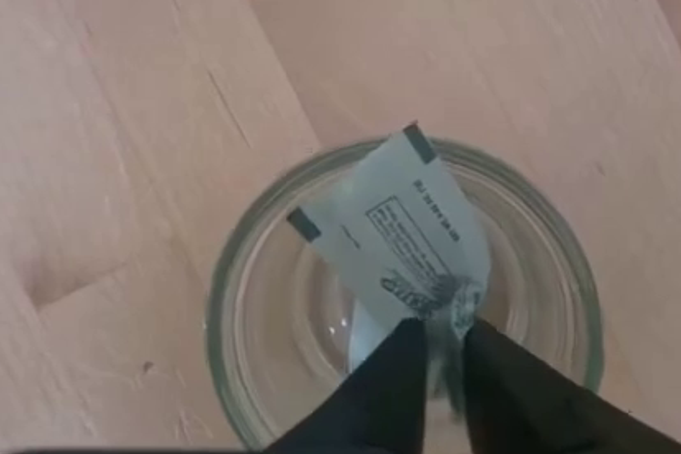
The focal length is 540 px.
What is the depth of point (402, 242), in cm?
10.6
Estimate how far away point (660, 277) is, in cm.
13.4
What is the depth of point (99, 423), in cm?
14.5
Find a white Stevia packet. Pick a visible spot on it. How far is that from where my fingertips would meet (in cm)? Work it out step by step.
Where the fingertips would meet: pixel (441, 352), depth ≈ 10.9 cm
White Stevia packet: pixel (393, 229), depth ≈ 10.5 cm
Ahead = object depth − fingertip depth = 10.5 − 10.9 = -0.4 cm
Right of the fingertips ≈ -1.0 cm
Down from the fingertips ≈ -2.5 cm
Straight-line distance = √(ahead² + right² + down²) = √((-0.4)² + (-1.0)² + (-2.5)²) = 2.7 cm
